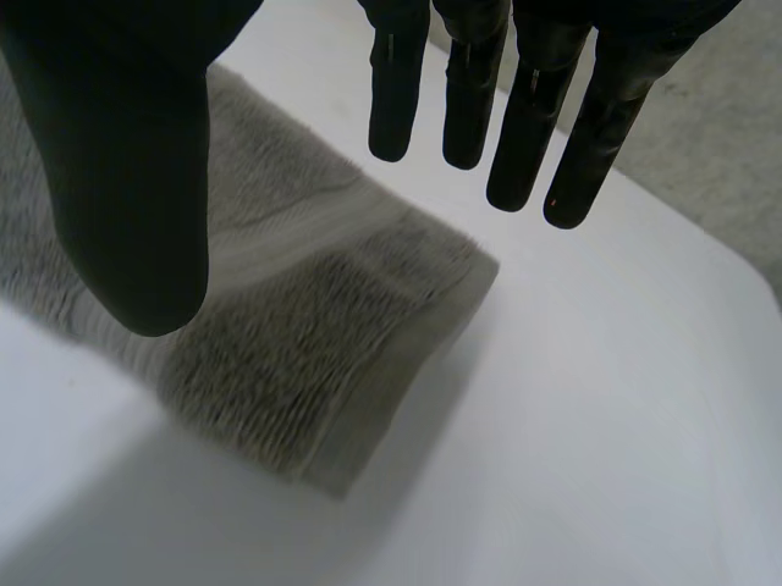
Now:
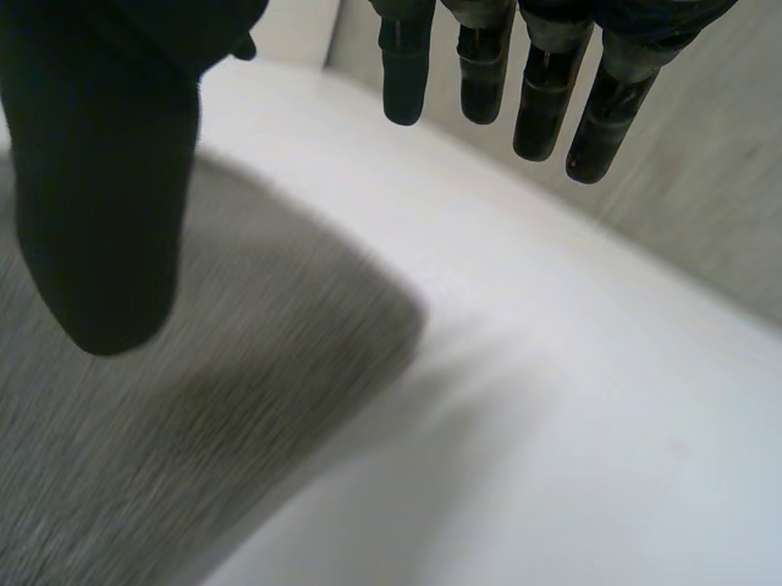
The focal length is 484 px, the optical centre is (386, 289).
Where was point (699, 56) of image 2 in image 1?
out of view
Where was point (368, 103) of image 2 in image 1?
out of view
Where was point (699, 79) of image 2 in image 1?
out of view
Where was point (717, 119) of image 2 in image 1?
out of view
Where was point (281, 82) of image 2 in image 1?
out of view
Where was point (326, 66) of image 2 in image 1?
out of view
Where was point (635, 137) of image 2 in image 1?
out of view
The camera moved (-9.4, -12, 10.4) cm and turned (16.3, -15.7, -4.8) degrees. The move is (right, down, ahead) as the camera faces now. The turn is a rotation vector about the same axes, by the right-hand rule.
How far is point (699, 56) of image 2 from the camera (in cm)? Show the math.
Match in image 1: out of view, so can't triangulate
Estimated depth ≈ 51.9 cm
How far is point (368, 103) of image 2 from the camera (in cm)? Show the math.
Match in image 1: out of view, so can't triangulate
Estimated depth ≈ 76.5 cm
